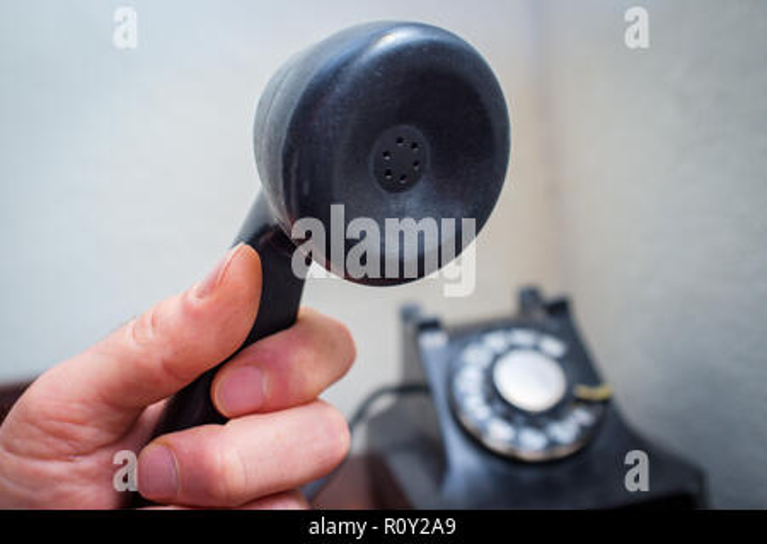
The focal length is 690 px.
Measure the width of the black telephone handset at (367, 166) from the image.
7.8 cm
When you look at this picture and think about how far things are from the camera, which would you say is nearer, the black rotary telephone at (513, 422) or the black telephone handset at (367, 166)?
the black telephone handset
